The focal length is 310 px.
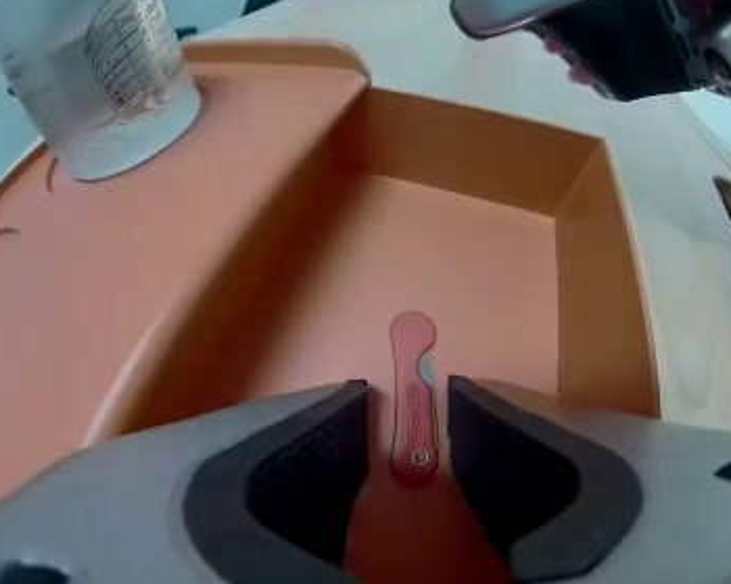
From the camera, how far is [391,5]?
1.331ft

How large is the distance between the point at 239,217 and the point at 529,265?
5.09 inches

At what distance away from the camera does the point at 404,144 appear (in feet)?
0.476

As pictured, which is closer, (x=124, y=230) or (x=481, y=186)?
(x=124, y=230)

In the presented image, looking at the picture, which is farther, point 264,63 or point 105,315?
point 264,63

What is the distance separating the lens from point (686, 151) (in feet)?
0.622

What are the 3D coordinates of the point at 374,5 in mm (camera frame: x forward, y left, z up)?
(410, -6, 496)

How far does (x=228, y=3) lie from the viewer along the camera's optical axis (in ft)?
3.270

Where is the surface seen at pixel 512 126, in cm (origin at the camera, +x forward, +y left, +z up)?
(11.7, -6.5, 7.2)

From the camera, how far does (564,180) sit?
0.433 ft

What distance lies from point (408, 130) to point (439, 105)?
0.069 ft

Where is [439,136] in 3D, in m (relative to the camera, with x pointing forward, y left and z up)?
(0.135, -0.035, 0.073)

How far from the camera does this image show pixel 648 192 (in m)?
0.169

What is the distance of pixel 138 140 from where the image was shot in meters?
0.090

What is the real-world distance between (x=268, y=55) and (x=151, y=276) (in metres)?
0.119

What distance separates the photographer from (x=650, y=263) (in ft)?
0.468

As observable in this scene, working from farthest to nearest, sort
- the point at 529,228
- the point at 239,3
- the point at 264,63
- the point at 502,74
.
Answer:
the point at 239,3 → the point at 502,74 → the point at 529,228 → the point at 264,63

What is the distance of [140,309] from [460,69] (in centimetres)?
33.8

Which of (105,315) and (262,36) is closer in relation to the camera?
(105,315)

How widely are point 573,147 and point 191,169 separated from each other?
0.515 ft

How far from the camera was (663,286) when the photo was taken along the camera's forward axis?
5.30 inches

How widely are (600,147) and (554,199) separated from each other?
0.128 feet

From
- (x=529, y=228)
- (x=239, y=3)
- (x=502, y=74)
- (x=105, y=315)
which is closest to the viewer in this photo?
(x=105, y=315)
